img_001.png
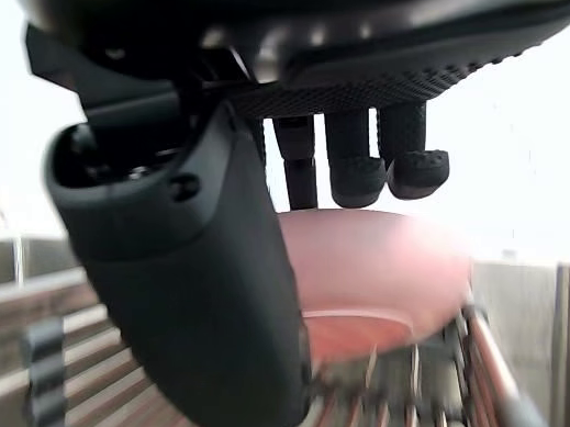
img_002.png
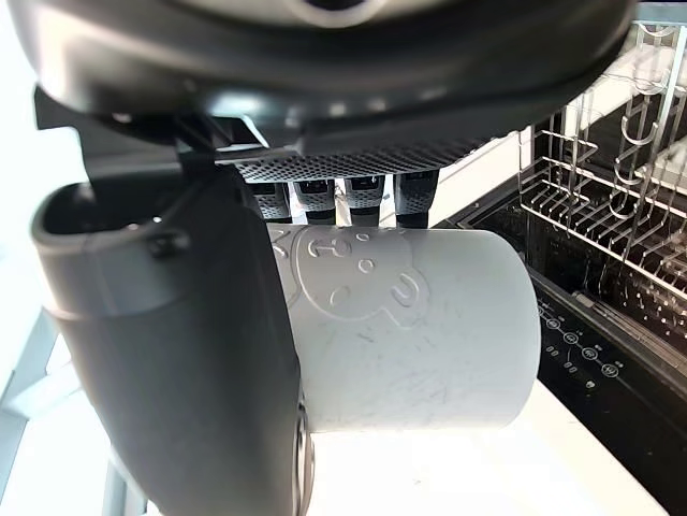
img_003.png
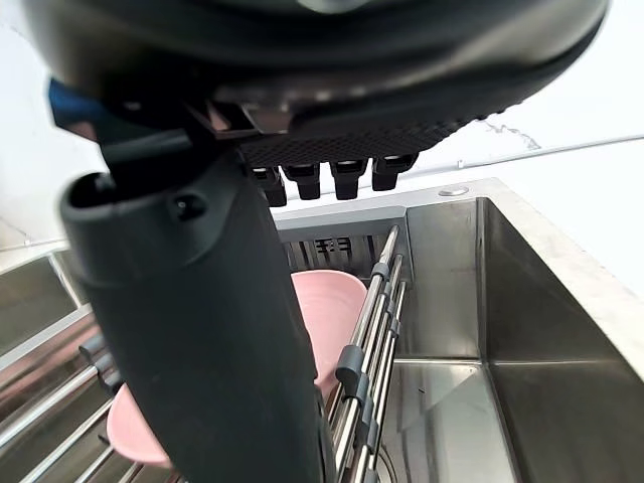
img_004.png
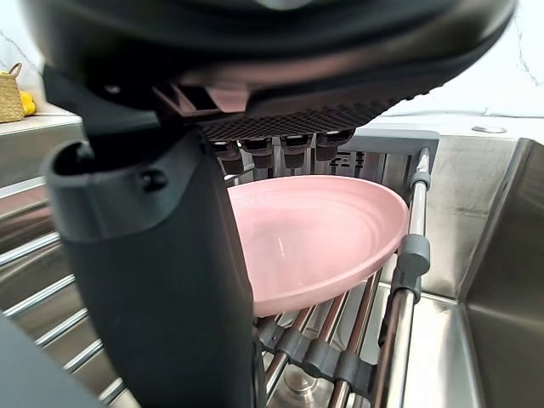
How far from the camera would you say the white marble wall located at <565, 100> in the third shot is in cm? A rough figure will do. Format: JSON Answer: {"value_cm": 35}
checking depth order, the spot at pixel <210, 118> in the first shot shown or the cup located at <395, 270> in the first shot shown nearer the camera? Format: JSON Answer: {"value": "spot at pixel <210, 118> in the first shot shown"}
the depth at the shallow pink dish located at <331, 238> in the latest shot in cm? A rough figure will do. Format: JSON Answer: {"value_cm": 22}
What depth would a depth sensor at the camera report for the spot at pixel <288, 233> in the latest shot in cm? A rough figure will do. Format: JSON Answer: {"value_cm": 24}
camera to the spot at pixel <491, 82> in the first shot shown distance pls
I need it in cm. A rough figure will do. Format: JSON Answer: {"value_cm": 35}
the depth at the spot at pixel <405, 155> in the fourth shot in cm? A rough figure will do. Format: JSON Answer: {"value_cm": 26}
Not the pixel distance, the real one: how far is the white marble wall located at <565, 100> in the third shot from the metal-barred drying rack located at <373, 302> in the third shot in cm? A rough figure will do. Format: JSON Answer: {"value_cm": 35}
